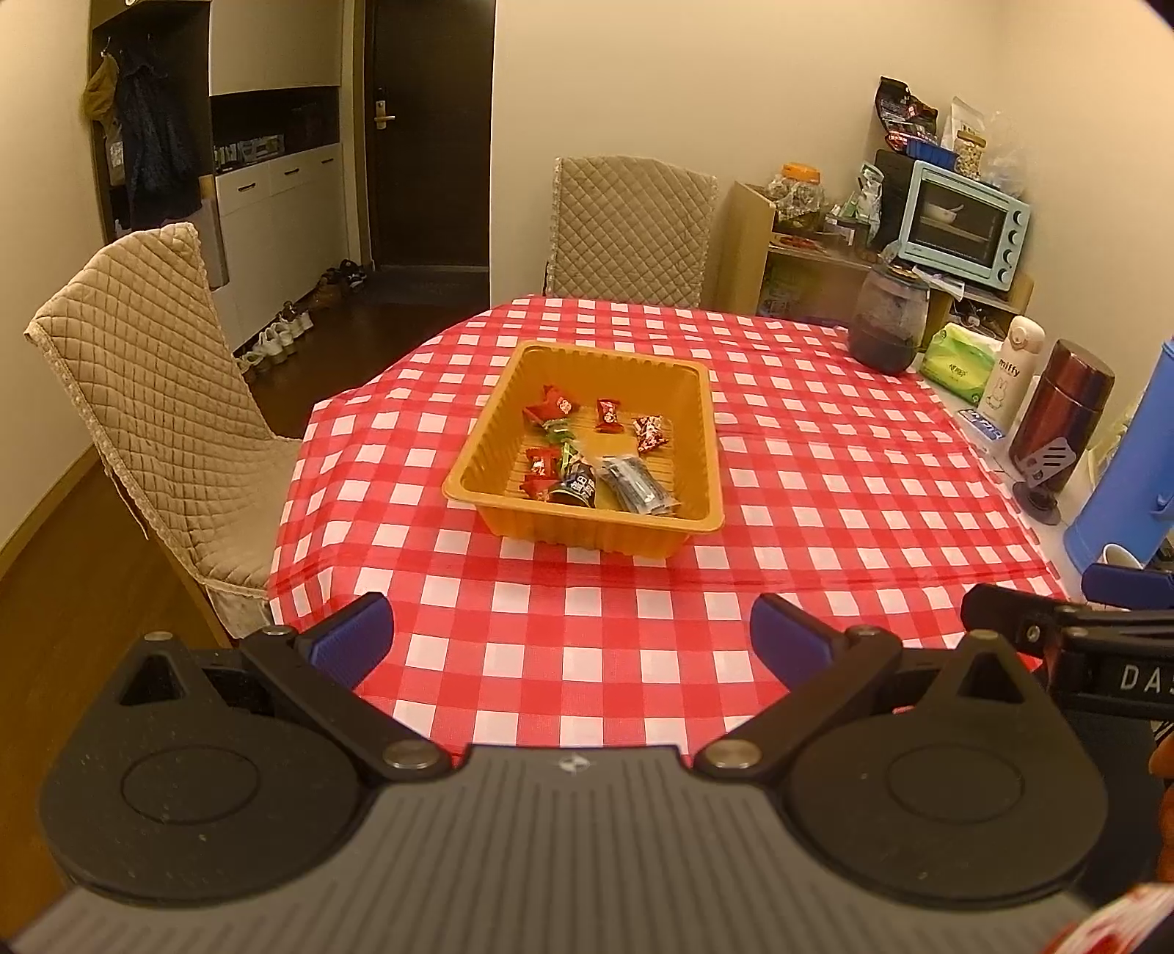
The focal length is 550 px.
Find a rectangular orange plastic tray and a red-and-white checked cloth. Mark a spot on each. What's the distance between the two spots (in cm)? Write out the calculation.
Rectangular orange plastic tray: at (486, 472), depth: about 46.9 cm
Red-and-white checked cloth: at (862, 508), depth: about 51.4 cm
Gap in the image plane: about 38.0 cm
Depth gap = 51.4 - 46.9 = 4.5 cm
Straight-line distance = sqrt(gap in the image plane^2 + depth gap^2) = sqrt(38.0^2 + 4.5^2) = 38.3 cm
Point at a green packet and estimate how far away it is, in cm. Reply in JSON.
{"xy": [955, 362], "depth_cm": 74.8}
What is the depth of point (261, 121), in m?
2.018
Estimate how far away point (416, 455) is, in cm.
54.0
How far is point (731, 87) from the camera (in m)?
1.272
